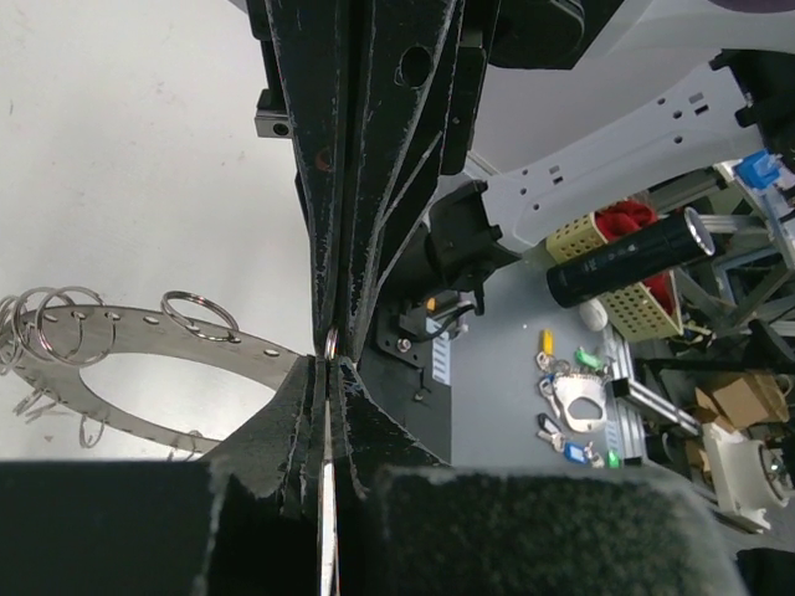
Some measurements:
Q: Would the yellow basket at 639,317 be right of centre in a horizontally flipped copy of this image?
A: no
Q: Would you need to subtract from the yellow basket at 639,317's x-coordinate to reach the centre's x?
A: yes
